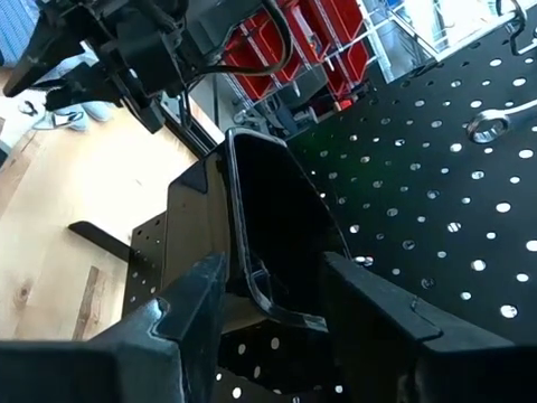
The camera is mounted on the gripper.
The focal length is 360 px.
If we keep only the pixel columns to the left of the silver wrench at pixel <492, 123>'s center, is the pliers at pixel <22, 111>'s center kept? yes
Which side of the pliers at pixel <22, 111> do I put my fingers on to slide it closer to the gripper, right or left, in the camera view? left
